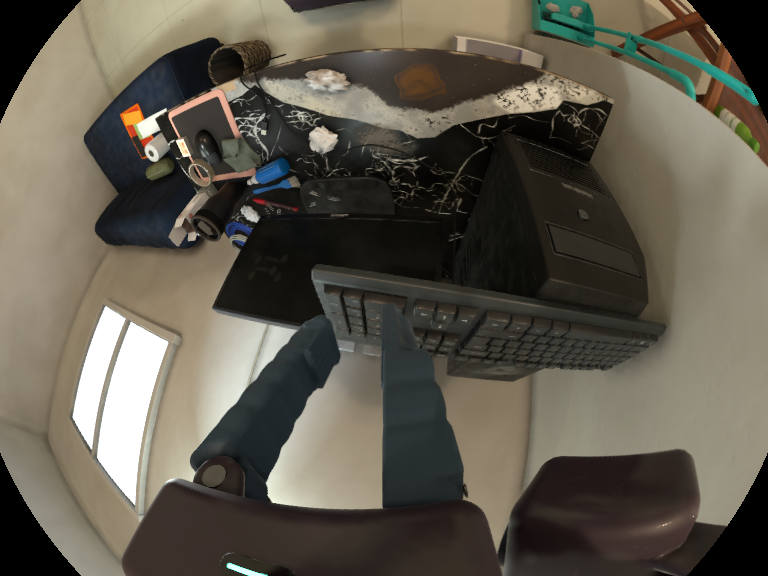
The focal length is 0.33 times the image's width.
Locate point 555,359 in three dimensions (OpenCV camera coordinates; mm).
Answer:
(222, 93, 265)

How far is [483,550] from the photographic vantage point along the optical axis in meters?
0.026

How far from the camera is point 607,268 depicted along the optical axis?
19.8 centimetres

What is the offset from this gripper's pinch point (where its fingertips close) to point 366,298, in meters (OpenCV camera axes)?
(-0.016, -0.020, 0.027)

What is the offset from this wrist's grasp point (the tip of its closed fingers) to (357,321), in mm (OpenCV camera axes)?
(-28, 6, 67)

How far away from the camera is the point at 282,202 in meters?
0.605

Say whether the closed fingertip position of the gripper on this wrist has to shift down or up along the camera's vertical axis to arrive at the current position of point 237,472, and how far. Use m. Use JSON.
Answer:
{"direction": "down", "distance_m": 0.035}

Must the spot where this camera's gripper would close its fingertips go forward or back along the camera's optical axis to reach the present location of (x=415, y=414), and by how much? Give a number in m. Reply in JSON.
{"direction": "back", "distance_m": 0.116}

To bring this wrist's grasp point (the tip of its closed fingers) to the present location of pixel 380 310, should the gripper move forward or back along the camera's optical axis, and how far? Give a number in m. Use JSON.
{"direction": "forward", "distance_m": 0.035}

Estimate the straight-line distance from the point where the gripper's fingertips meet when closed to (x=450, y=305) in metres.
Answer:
0.064

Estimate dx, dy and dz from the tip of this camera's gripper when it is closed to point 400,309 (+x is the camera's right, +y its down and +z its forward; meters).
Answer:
(0.014, -0.010, 0.027)

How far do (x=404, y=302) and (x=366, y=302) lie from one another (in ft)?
0.109

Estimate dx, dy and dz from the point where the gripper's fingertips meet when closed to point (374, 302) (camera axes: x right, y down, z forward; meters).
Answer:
(-0.009, -0.016, 0.026)

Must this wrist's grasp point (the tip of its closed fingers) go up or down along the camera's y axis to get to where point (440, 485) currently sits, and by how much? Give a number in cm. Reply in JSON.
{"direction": "down", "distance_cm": 2.3}

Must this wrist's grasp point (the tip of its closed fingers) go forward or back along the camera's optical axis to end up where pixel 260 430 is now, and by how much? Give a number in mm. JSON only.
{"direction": "back", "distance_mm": 102}

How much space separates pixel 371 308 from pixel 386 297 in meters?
0.019

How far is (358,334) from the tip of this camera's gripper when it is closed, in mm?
105

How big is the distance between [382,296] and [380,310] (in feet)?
0.050

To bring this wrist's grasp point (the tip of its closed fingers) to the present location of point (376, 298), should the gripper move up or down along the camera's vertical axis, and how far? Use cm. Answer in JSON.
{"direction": "up", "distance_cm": 2.0}

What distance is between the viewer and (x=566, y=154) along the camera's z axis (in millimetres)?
328
